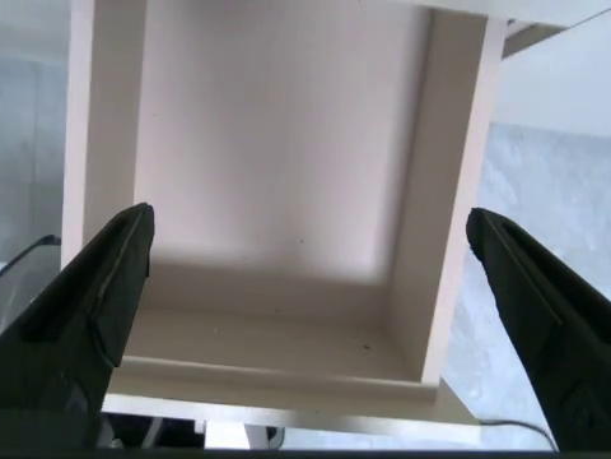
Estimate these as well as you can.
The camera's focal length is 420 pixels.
- Distance, the point at (x=185, y=73) to the point at (x=9, y=225)? In m, please.
- The distance is about 0.588 m.
- Distance, the point at (x=335, y=43) to the point at (x=35, y=77)? In m, please.
- The distance is about 0.621 m.
- Distance, the point at (x=82, y=33) to the point at (x=164, y=272)? In m, please.
- The distance is about 0.276 m.
- In terms of distance from the camera, does the point at (x=185, y=73) exceed the point at (x=35, y=77)? Yes or no?
- no
- Estimate the camera's range to the point at (x=9, y=225). In m, please.
- Somewhere near 0.794 m.
